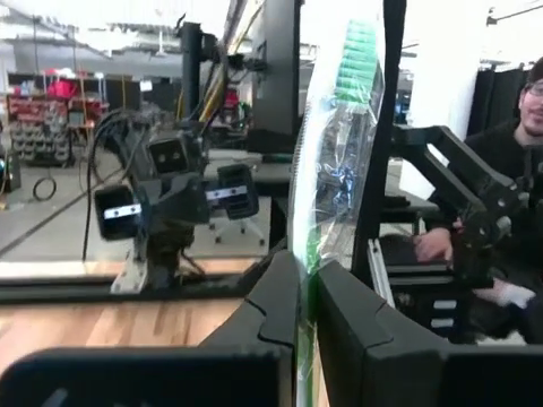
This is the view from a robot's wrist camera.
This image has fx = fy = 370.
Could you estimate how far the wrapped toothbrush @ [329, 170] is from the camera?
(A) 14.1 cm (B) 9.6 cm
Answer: (B) 9.6 cm
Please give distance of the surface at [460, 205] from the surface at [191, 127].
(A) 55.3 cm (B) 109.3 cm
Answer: (A) 55.3 cm
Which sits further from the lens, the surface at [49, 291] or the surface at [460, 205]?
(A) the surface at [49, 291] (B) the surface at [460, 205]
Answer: (B) the surface at [460, 205]
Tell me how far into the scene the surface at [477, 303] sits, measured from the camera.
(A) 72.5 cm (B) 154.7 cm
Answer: (A) 72.5 cm
